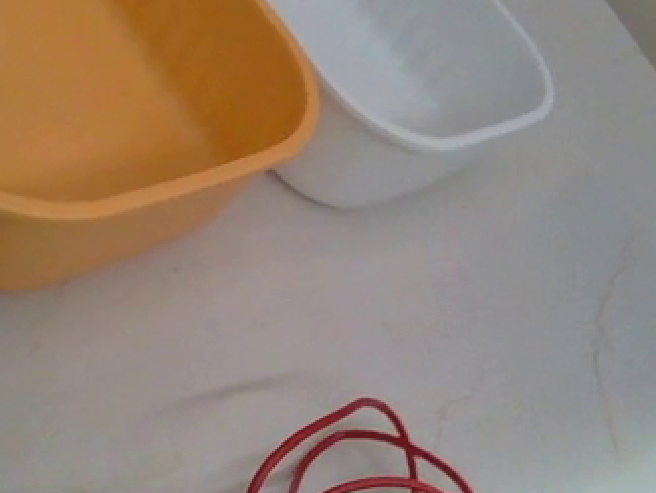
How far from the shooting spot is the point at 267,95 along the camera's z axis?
0.311 m

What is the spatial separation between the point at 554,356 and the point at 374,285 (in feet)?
0.346

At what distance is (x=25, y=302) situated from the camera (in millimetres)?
257

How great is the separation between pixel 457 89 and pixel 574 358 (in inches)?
6.10

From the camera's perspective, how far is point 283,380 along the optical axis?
0.299m

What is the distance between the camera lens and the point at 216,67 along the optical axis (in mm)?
327

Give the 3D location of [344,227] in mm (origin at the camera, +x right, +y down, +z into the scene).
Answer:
(7, -8, 366)

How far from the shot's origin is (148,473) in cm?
24.9

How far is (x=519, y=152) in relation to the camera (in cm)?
48.9

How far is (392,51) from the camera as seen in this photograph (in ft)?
1.506

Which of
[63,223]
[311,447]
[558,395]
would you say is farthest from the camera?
[558,395]

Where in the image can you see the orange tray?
(112, 188)

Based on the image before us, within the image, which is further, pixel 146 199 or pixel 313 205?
pixel 313 205

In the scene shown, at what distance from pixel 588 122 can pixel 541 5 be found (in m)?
0.122

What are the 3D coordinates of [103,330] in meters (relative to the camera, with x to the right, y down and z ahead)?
(-0.078, 0.029, 0.268)

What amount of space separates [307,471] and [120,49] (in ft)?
0.646

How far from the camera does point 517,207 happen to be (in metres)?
0.455

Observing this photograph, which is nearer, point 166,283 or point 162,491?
point 162,491
